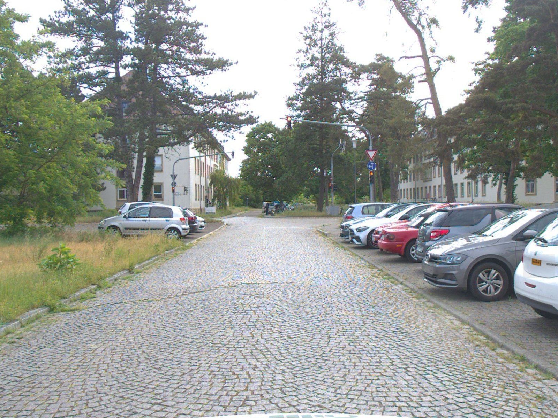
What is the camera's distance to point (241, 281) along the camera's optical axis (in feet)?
35.7

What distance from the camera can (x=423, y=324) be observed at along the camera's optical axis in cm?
714

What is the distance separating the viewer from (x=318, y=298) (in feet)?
29.5

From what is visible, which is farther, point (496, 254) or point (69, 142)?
point (69, 142)

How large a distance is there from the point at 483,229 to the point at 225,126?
36.6m

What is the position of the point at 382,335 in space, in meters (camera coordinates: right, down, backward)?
(1.21, 1.40, -6.54)

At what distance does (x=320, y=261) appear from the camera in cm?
1488

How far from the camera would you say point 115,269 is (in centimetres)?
1294

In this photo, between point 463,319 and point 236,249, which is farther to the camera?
point 236,249

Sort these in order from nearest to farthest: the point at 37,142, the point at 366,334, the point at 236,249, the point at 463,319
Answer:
the point at 366,334
the point at 463,319
the point at 236,249
the point at 37,142

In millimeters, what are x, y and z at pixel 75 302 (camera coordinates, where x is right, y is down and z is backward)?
(-3442, 1508, -9567)

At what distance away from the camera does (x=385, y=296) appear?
30.3 ft

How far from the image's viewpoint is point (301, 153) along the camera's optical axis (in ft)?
214

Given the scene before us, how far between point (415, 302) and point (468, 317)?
1347 mm

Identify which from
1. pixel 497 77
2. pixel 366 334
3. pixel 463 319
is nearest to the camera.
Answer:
pixel 366 334

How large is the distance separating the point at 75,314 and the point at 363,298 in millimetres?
4435

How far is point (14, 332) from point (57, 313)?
1.25m

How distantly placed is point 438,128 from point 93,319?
22120mm

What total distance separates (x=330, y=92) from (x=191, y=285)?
54.4 meters

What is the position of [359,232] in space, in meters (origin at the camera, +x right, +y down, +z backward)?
(2.75, 0.75, -19.33)

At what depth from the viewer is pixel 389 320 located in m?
7.38

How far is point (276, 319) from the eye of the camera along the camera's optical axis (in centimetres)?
726

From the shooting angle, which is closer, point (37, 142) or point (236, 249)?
point (236, 249)
